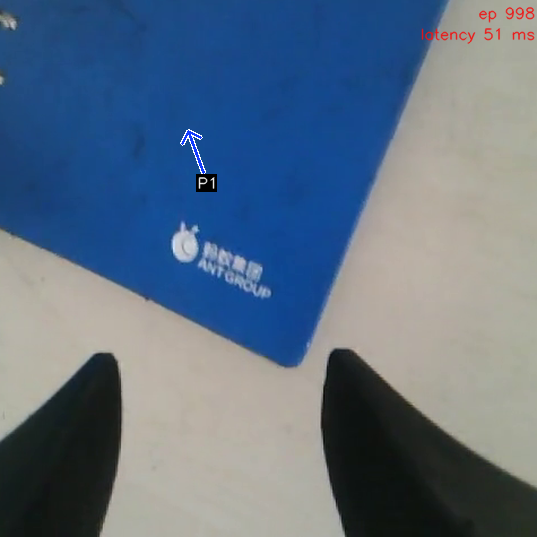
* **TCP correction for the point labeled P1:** Left: 9 mm, up: 42 mm
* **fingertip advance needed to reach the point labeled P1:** 80 mm
